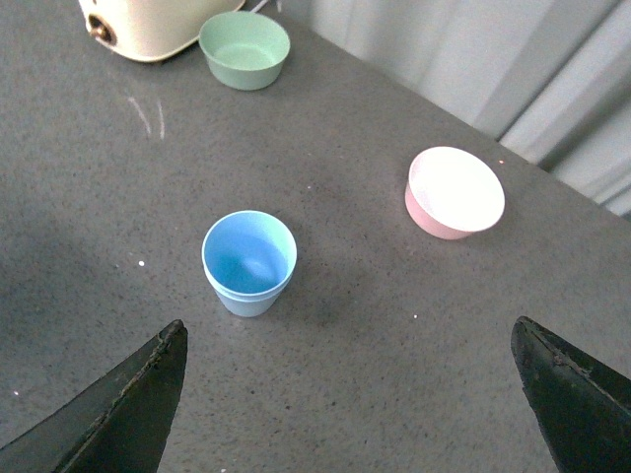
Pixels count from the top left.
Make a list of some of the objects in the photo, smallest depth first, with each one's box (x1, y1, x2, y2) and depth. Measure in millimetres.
blue plastic cup: [201, 210, 297, 317], 386 mm
pink plastic cup: [405, 147, 505, 239], 513 mm
green plastic cup: [199, 11, 290, 91], 567 mm

